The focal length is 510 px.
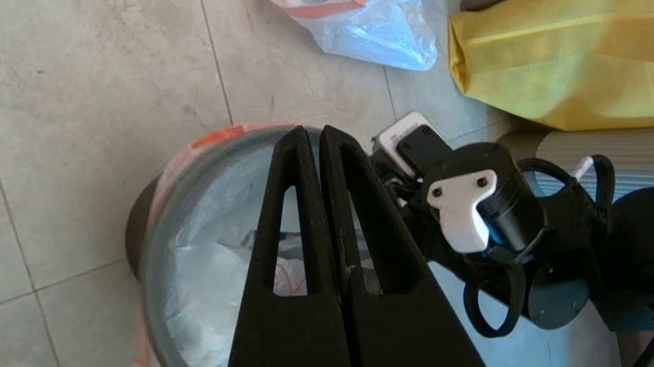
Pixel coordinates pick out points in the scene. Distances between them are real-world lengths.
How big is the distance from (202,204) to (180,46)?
1.190ft

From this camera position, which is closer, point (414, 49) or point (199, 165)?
point (199, 165)

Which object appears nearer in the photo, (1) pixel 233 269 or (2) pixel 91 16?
(1) pixel 233 269

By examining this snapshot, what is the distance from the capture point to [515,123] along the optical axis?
1051mm

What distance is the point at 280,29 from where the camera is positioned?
0.755 metres

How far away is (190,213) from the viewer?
0.381 meters

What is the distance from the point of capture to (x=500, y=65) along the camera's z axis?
888 millimetres

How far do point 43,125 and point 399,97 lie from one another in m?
0.564

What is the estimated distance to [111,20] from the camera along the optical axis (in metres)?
0.618

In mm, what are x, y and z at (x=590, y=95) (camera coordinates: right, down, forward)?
(415, -141, 840)

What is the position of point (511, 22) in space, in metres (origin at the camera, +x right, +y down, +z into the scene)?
(0.299, -0.266, 0.850)

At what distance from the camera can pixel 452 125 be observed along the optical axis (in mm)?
955

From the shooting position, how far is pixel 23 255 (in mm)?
566

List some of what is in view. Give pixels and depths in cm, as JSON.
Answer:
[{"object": "yellow bag", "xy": [590, 51], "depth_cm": 80.2}]

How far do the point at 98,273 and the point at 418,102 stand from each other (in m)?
0.596

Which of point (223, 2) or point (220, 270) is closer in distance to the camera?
point (220, 270)

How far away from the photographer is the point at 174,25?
0.664 metres

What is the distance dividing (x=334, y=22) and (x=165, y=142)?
0.909 ft
